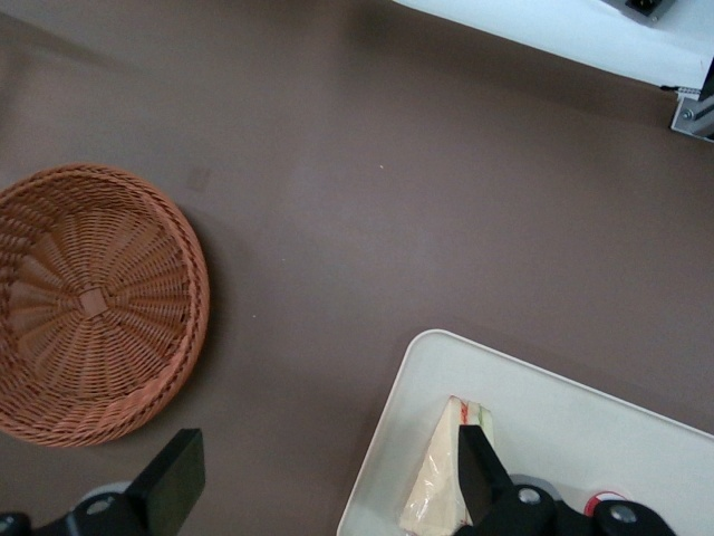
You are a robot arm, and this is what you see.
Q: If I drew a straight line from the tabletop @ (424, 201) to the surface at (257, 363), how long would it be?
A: About 10.3 inches.
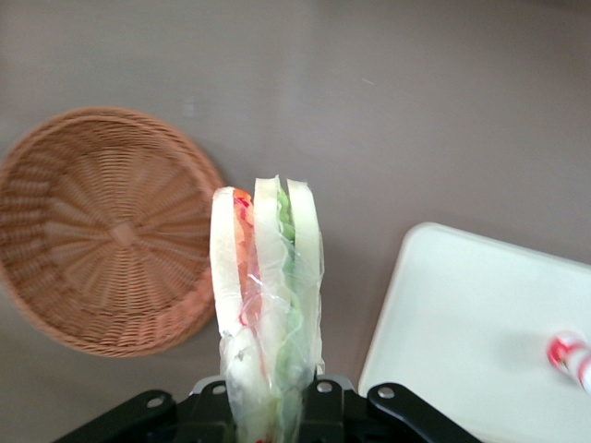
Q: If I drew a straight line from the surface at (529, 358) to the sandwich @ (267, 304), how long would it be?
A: About 19.6 inches.
